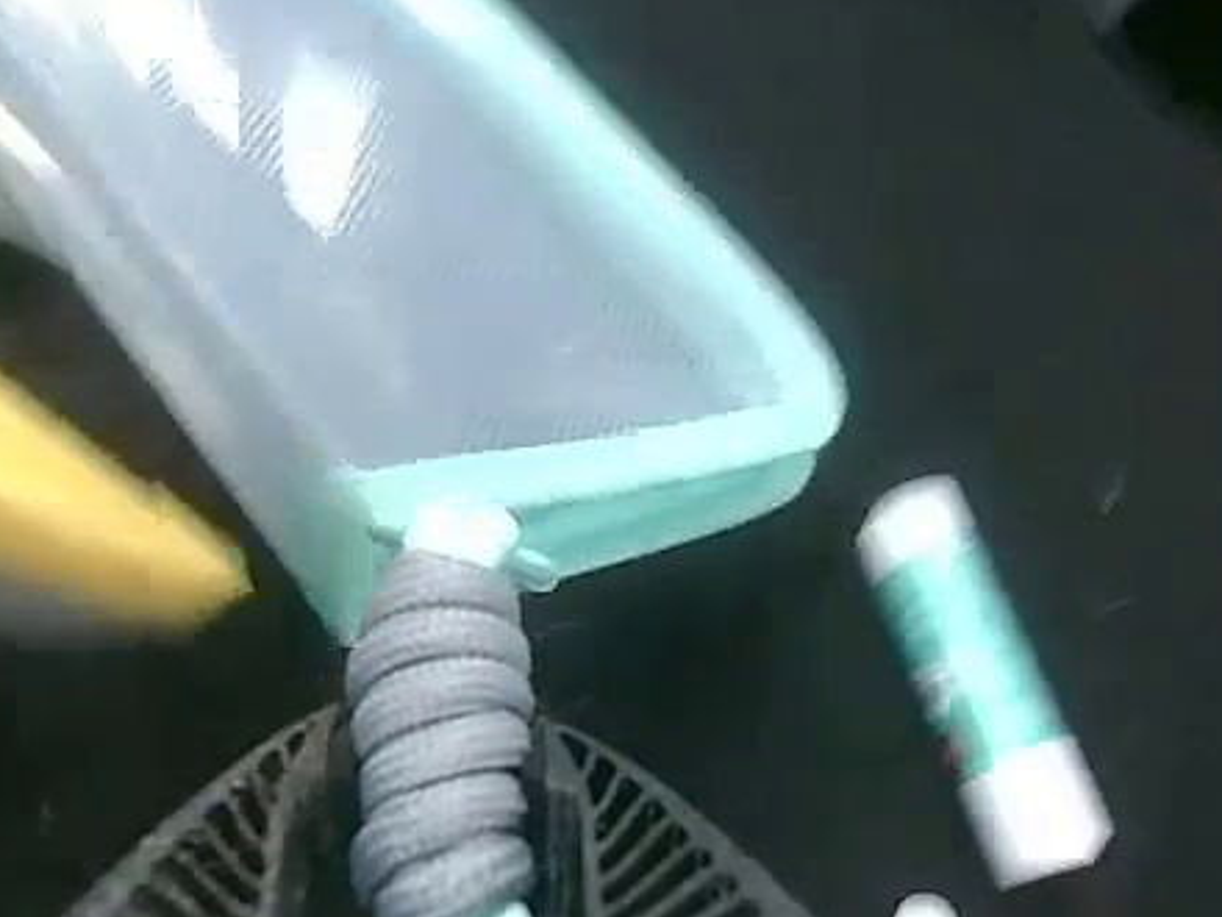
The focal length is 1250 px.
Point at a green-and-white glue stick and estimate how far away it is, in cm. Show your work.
Position in the image: (1028, 787)
Endpoints: (900, 490), (1061, 871)
Span in pixels = √((1061 - 900)² + (871 - 490)²) = 414 px
Actual span ≈ 8.3 cm
Depth = focal length · actual span / span in pixels = 1250 · 8.3 / 414 = 25.1 cm
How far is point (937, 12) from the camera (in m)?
0.348
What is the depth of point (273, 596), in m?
0.216
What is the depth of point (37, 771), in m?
0.192
